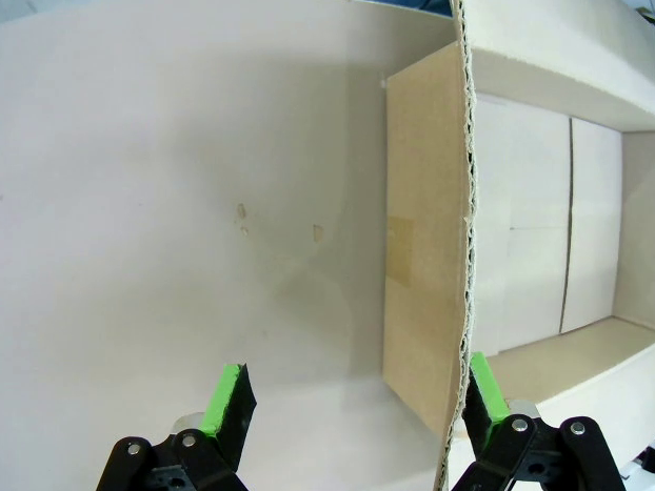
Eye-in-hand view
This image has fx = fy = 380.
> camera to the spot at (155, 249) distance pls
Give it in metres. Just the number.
0.250
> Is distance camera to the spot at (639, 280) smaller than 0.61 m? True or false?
True.
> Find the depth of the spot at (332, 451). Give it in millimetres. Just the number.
312
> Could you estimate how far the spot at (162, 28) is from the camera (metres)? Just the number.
0.229
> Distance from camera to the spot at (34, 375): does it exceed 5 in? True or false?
True.
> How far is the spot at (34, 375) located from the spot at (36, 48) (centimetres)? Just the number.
25.7
